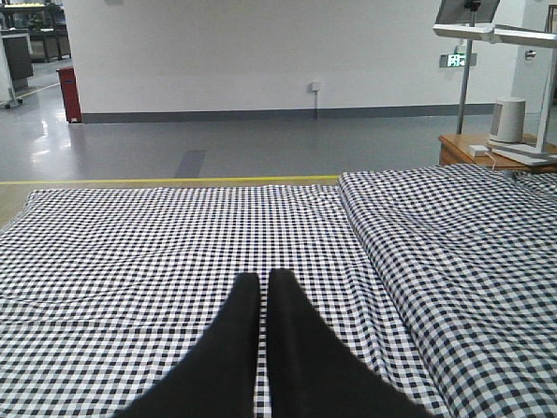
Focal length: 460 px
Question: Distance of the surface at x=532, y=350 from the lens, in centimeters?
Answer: Roughly 67.3 cm

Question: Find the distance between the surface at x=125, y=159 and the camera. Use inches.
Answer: Roughly 139.2 in

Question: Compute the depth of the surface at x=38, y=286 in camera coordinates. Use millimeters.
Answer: Roughly 986 mm

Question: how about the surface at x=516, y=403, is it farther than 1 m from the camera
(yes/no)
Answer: No

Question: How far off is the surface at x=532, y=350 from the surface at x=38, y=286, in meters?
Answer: Roughly 0.916 m

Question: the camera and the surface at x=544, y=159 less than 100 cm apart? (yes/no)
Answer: No

